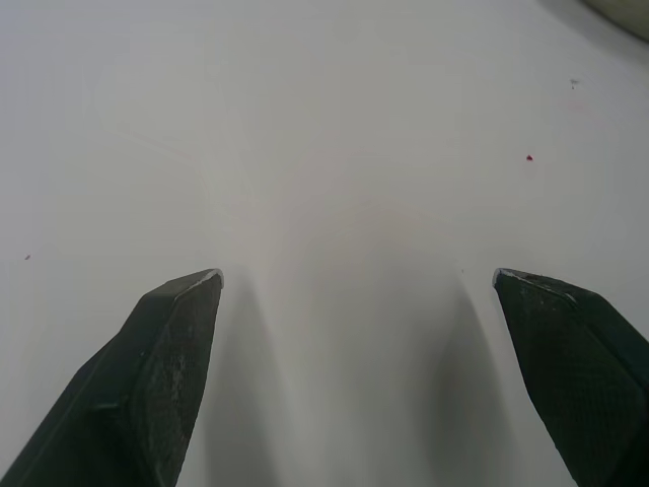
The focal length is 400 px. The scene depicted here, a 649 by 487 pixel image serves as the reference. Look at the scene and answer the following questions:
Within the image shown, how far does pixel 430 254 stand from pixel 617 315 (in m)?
0.065

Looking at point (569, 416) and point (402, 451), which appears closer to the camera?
point (569, 416)

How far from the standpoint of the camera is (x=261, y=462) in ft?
0.352

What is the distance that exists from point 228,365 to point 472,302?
0.076 m

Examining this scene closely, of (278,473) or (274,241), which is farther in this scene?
(274,241)

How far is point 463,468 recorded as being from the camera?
0.338 ft

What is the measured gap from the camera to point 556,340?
0.247 ft

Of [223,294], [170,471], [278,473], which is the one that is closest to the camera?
[170,471]

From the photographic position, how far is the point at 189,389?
0.076 metres

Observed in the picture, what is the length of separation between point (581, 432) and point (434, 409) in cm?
4.7

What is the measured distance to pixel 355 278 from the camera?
0.128 meters

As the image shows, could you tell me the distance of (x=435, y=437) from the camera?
0.107 metres

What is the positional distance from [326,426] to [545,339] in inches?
2.46

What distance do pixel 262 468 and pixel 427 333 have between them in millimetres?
60

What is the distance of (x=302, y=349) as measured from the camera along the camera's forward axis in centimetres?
12.0

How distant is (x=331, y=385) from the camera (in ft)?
0.377

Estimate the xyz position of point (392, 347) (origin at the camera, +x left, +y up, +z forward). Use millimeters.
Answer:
(-19, -31, 118)

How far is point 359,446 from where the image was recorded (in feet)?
0.354

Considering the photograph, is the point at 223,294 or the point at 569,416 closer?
the point at 569,416

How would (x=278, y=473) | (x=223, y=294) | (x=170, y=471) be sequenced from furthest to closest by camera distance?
(x=223, y=294), (x=278, y=473), (x=170, y=471)

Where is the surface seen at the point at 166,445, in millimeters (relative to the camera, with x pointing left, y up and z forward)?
(26, -33, 65)

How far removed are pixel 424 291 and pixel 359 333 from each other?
2.4cm

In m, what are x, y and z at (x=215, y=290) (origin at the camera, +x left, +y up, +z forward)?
(0.027, -0.012, 0.098)
